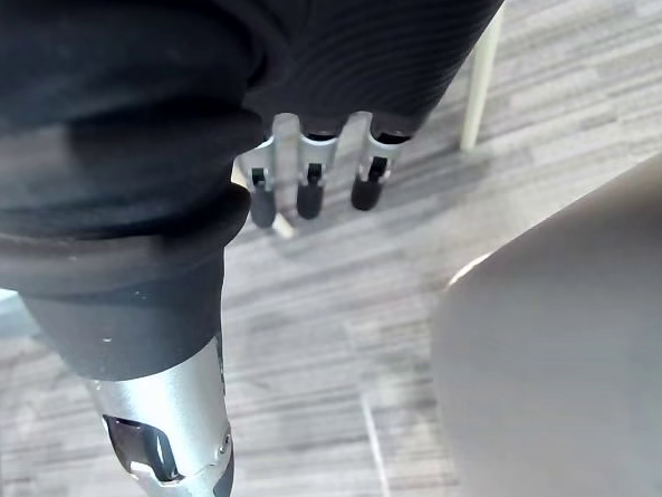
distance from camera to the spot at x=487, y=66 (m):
0.44
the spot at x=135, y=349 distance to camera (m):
0.06
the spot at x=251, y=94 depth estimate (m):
0.07
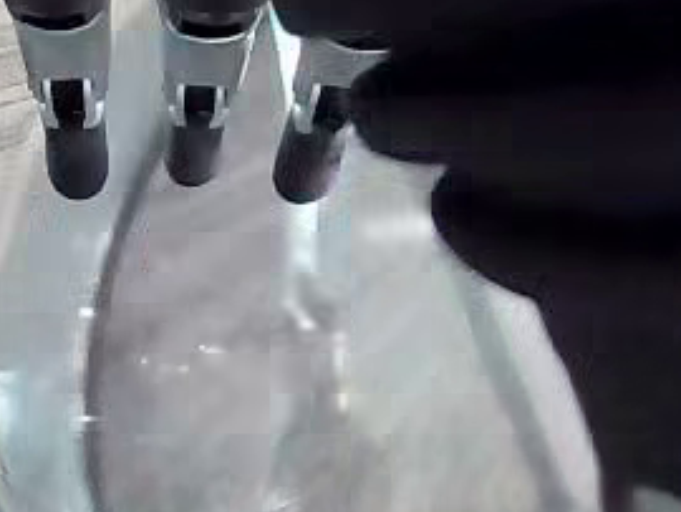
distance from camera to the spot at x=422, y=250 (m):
0.28
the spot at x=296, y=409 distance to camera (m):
0.29
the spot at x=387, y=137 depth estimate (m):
0.08
